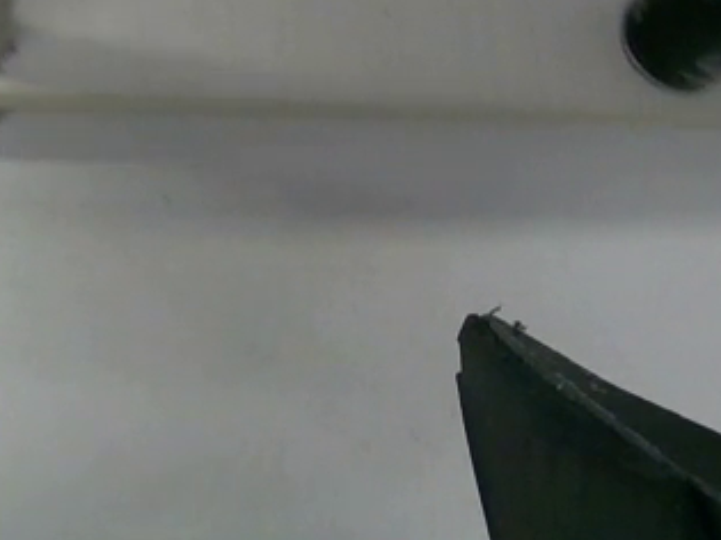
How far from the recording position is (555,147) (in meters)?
0.498

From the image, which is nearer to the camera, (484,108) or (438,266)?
(484,108)

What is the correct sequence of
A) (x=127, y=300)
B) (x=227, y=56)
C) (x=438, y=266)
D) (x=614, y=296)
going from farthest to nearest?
1. (x=614, y=296)
2. (x=438, y=266)
3. (x=127, y=300)
4. (x=227, y=56)

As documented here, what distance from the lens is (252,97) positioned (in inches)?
14.21

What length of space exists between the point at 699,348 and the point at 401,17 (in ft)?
0.825

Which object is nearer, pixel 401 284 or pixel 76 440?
pixel 76 440

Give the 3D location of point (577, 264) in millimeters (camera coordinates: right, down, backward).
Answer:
(112, -4, -490)

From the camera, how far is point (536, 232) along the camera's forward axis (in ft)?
1.586

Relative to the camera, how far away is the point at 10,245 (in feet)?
1.217

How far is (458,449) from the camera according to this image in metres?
0.442

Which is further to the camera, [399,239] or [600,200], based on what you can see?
[600,200]

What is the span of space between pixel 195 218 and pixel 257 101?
2.85 inches

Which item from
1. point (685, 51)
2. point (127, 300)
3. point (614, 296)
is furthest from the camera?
point (614, 296)

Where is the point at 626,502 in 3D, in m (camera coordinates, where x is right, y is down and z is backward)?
(0.025, 0.022, -0.090)

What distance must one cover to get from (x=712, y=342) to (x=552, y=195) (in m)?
0.121

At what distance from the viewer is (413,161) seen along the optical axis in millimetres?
461

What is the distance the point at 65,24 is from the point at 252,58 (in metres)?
0.077

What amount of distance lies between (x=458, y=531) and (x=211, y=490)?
4.77 inches

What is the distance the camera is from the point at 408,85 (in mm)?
392

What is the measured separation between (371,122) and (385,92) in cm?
6.8

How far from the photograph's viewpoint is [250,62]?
36.3cm

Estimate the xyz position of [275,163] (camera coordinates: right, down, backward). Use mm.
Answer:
(-41, -51, -429)

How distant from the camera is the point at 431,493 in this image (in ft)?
1.418
